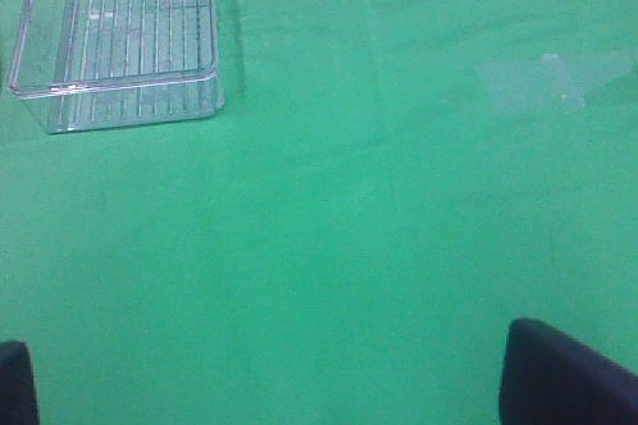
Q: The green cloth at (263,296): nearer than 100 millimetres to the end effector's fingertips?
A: No.
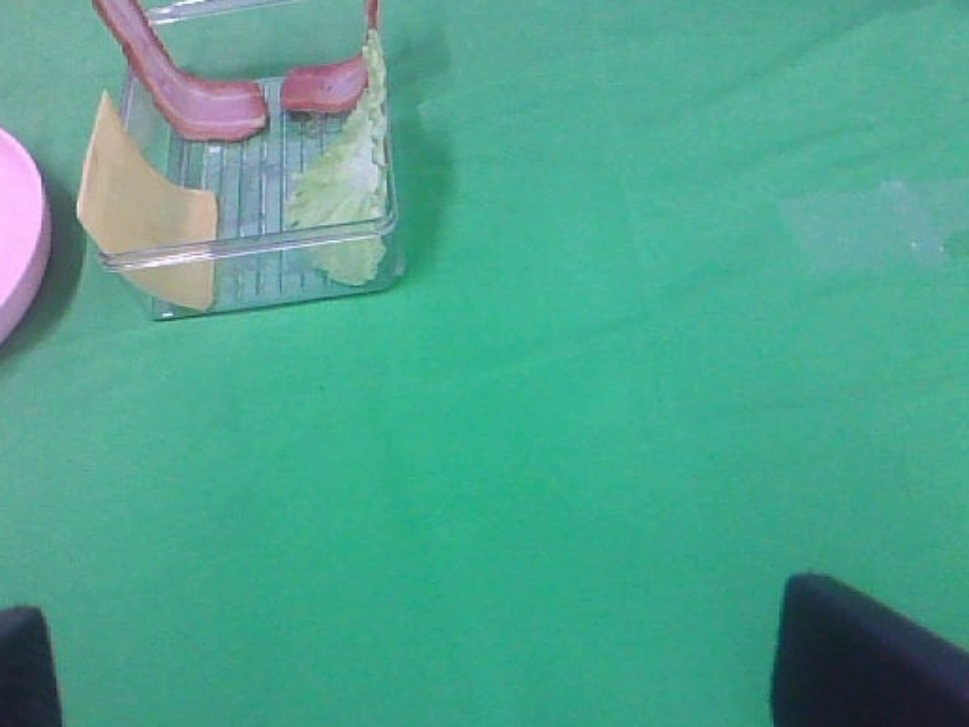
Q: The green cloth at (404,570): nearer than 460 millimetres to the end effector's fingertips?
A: Yes.
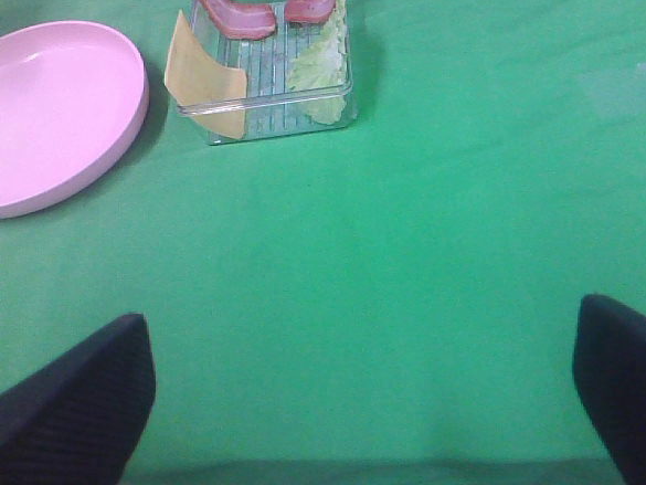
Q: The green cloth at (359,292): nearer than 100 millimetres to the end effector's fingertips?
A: No.
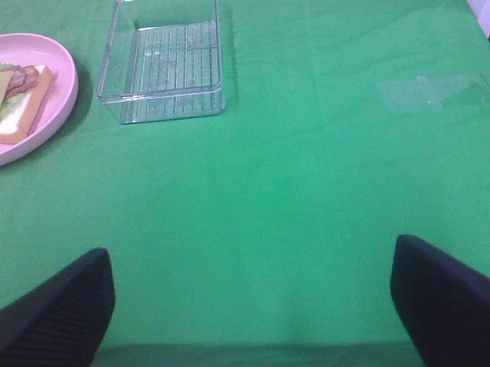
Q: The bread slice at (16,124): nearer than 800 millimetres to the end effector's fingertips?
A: Yes.
